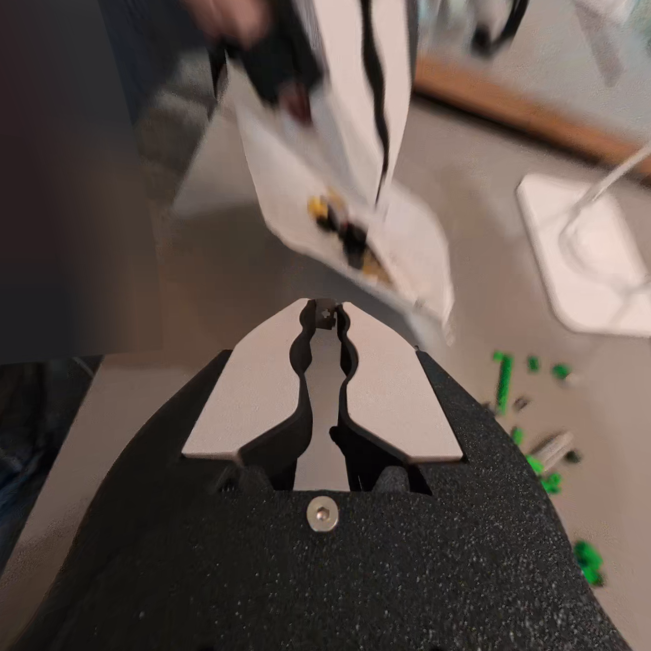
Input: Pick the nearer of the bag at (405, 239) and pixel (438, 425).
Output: Pixel (438, 425), by the look of it.
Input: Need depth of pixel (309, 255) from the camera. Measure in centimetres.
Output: It's about 27.5 centimetres away.
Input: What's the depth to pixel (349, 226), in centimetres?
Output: The depth is 22.6 centimetres.
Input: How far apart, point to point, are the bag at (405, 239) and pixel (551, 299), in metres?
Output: About 0.290 metres, straight-line.
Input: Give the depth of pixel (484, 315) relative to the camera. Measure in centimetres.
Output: About 29.9 centimetres from the camera.
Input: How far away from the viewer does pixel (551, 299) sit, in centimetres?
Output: Roughly 32.5 centimetres from the viewpoint.
